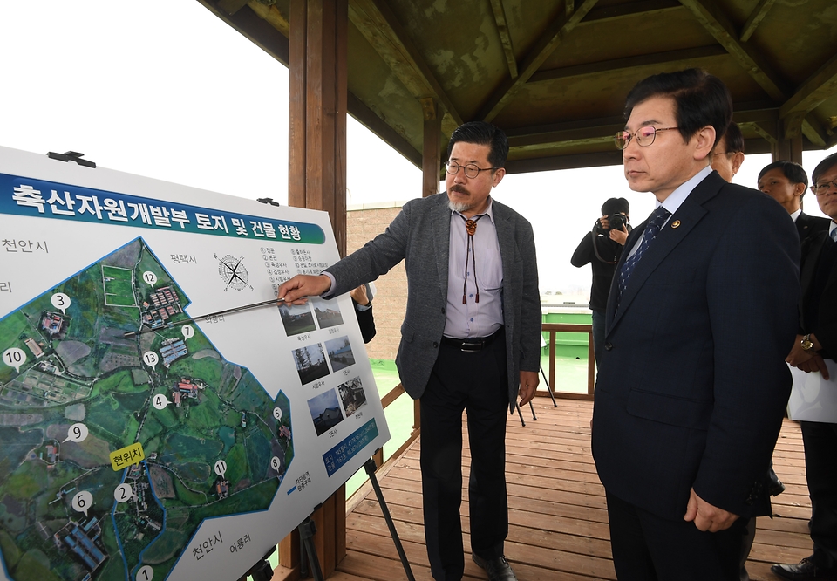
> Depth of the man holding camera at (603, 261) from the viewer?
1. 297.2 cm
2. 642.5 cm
1
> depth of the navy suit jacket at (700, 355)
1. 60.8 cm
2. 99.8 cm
2
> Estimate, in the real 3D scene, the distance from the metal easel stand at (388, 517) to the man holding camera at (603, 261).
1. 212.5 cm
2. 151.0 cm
1
